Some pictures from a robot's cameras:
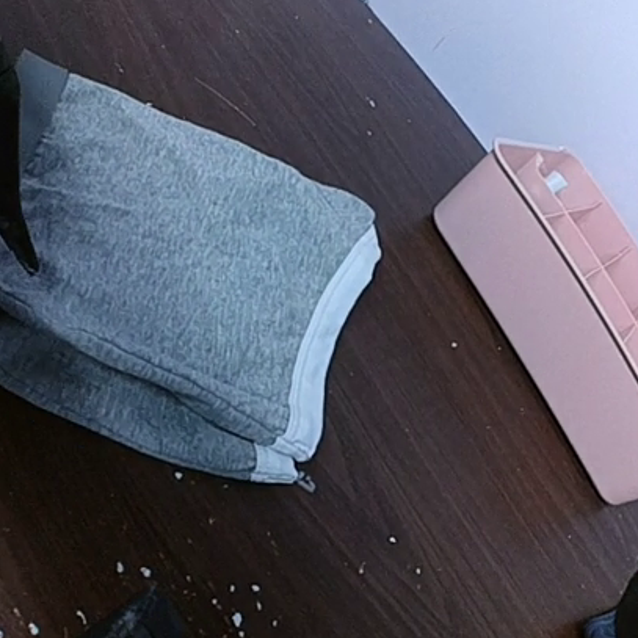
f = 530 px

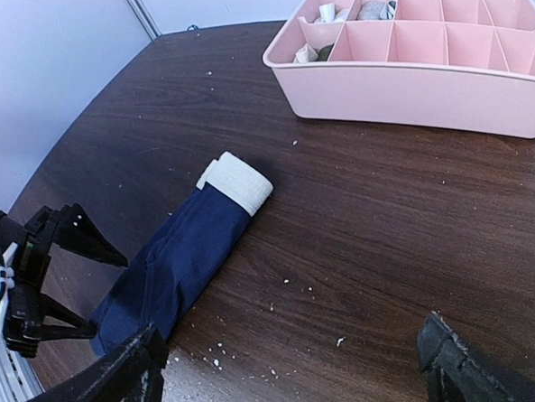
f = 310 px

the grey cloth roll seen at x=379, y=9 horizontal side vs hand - right
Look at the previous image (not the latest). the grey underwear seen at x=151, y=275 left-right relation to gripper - left
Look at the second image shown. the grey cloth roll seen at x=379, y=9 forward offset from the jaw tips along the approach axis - 374 millimetres
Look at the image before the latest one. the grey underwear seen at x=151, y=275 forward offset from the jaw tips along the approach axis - 146 millimetres
